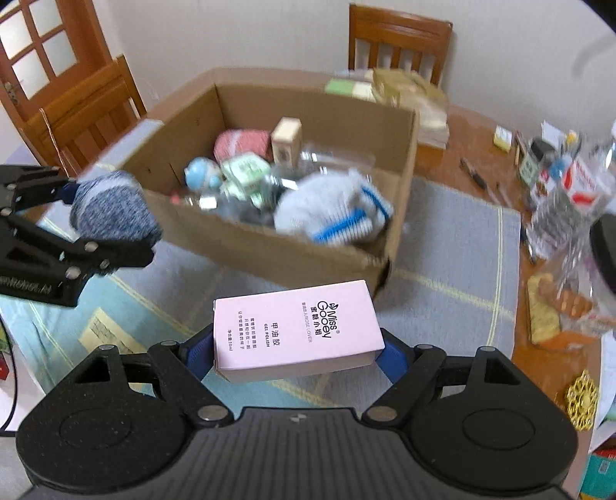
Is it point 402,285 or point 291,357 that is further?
point 402,285

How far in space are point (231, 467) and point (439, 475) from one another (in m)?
0.037

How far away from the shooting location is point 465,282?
27.7 cm

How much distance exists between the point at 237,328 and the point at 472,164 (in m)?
0.449

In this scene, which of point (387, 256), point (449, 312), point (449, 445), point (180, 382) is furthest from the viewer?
point (449, 312)

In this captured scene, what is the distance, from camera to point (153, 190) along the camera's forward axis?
1.037 ft

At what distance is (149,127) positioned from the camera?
49.2 cm

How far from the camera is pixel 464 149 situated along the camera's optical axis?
0.403m

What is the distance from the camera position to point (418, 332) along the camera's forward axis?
254mm

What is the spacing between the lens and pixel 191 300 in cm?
28.6

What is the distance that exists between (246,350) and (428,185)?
343 millimetres

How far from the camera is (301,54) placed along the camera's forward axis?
1010 mm

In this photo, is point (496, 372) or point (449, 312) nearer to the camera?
point (496, 372)

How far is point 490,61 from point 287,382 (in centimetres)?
119.5

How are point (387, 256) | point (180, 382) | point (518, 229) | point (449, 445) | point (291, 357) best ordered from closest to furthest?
point (449, 445) → point (180, 382) → point (291, 357) → point (387, 256) → point (518, 229)

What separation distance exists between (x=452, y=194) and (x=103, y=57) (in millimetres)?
2135

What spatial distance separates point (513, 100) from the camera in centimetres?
73.9

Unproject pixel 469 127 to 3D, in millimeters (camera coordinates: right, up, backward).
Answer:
(334, 269, -443)

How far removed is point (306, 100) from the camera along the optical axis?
0.321m

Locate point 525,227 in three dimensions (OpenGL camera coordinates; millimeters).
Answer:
(322, 51, -311)

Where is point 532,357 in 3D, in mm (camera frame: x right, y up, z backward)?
(256, -103, -224)

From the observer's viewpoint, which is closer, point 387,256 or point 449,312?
point 387,256

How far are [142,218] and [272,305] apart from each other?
0.301 ft
